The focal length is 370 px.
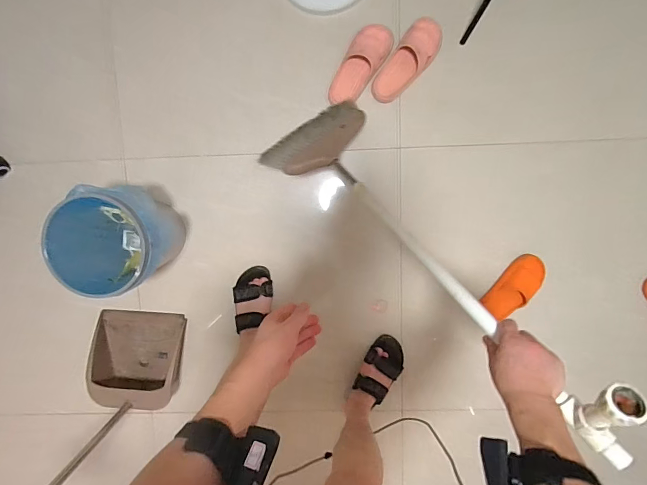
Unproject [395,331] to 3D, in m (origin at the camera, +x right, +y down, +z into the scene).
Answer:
(0.220, 0.271, 1.116)

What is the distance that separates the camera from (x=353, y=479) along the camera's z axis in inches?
27.16

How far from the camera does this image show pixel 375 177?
1053mm

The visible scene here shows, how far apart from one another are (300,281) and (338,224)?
0.210 m

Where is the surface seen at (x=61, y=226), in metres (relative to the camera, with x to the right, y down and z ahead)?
(-0.615, -0.038, 0.858)

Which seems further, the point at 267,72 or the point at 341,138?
the point at 267,72

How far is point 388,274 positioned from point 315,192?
0.324m

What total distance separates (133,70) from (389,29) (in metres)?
0.718

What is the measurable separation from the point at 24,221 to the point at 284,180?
902 millimetres

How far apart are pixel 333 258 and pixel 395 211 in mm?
225

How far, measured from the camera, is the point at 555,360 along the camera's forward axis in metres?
0.494

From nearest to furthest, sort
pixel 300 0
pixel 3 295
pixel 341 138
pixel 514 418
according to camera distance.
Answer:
pixel 514 418
pixel 341 138
pixel 300 0
pixel 3 295

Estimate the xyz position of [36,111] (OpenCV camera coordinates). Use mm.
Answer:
(-899, -412, 1146)

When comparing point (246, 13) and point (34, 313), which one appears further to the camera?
point (34, 313)

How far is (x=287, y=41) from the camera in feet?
3.249

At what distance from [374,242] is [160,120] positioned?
71.3 centimetres

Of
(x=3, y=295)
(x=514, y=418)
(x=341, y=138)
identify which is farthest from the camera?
(x=3, y=295)

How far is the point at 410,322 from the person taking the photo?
1.101 meters

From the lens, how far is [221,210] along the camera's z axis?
109.6 centimetres

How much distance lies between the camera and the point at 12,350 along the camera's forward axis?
5.328ft

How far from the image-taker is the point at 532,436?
424mm

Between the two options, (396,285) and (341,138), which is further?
(396,285)

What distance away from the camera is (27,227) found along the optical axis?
4.037ft
